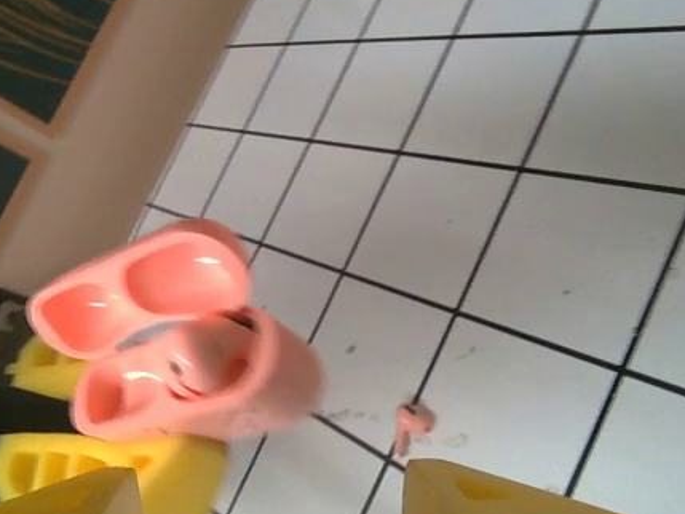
Question: Left or right: which direction should I push the pink charging case seen at (x=225, y=375) to widen its gap from the photo's centre line?
Answer: left

Question: Stitching this image onto the right end of a panorama, would the pink charging case seen at (x=225, y=375) sit nearer the stitch line than the far edge?
Answer: yes

Question: If the gripper needs to retreat from the small pink earbud seen at (x=417, y=420), does it go left or right from the camera's viewpoint?
Answer: left

